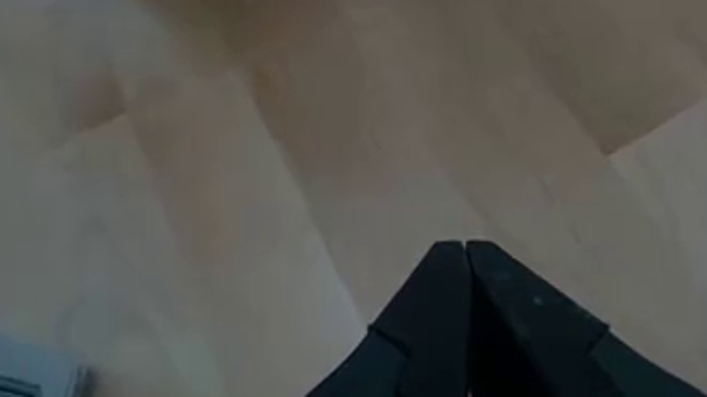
<question>Give me the depth of point (259, 146). A rough figure will do.</question>
<answer>about 240 mm</answer>
<question>Is it point (656, 252) or point (449, 348) that's farther from the camera?</question>
<answer>point (656, 252)</answer>
<question>Estimate the real-world distance between point (673, 265) and point (142, 278). A rough figure will do.</question>
<answer>about 162 mm</answer>
